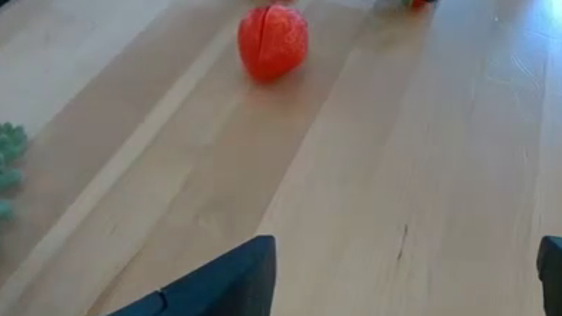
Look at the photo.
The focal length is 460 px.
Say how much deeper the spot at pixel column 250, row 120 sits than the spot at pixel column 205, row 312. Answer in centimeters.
22.0 centimetres.
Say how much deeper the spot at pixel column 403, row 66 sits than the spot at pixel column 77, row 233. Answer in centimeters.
8.6 centimetres.
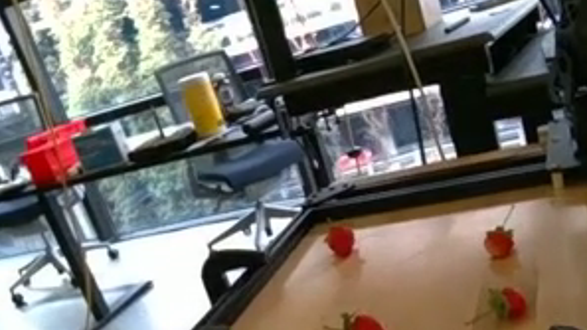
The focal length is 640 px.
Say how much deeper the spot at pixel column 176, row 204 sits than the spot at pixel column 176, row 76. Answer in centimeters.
114.7 centimetres.
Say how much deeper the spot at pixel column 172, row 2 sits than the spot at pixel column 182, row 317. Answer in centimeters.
83.9 centimetres.
